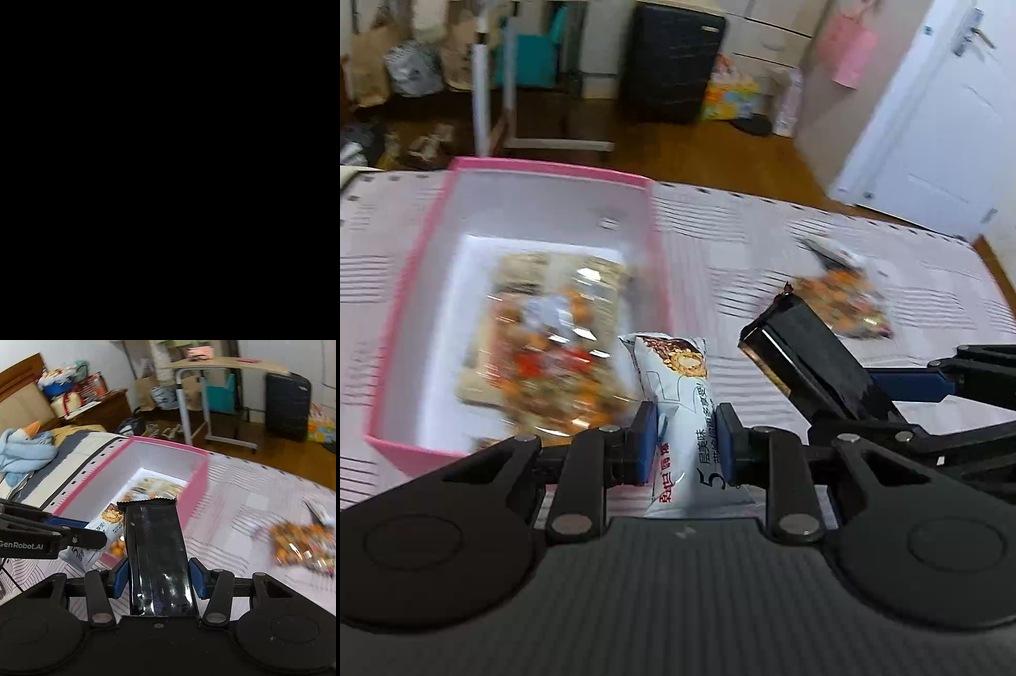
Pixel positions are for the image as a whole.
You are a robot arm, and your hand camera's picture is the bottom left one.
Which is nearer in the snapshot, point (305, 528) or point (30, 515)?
point (30, 515)

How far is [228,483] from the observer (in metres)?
0.461

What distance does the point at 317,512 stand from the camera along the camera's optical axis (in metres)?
0.314

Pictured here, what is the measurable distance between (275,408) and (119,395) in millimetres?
1107

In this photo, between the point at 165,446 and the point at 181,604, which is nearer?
the point at 181,604

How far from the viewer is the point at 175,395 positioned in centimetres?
144.3

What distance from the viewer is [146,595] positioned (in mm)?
114

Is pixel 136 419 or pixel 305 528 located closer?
pixel 305 528

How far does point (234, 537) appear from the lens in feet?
1.164

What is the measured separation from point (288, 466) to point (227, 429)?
56.2cm

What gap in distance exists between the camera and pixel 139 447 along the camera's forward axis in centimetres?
47.9

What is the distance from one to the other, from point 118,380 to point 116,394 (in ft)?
1.745

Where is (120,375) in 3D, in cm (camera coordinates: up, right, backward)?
(121.2, -40.3, -141.1)

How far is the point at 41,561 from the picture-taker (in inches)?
15.95

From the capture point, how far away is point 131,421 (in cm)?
113.0

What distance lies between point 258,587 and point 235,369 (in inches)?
66.86

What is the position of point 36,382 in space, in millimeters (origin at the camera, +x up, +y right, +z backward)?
(819, -806, -809)
